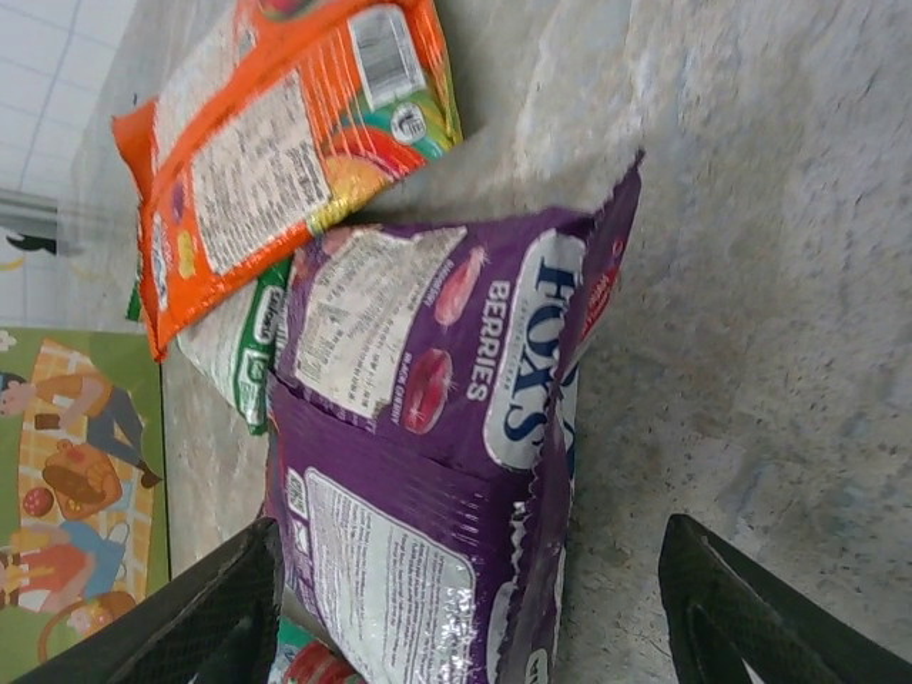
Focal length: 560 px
Which word, left or right, makes 'the packet near x=299, y=110 is not to the ___ of the gripper' true from the camera's view?
A: right B: left
Answer:
A
Is it true that the purple snack near x=422, y=392 is closer to the camera than the packet near x=299, y=110?
A: no B: yes
Answer:
B
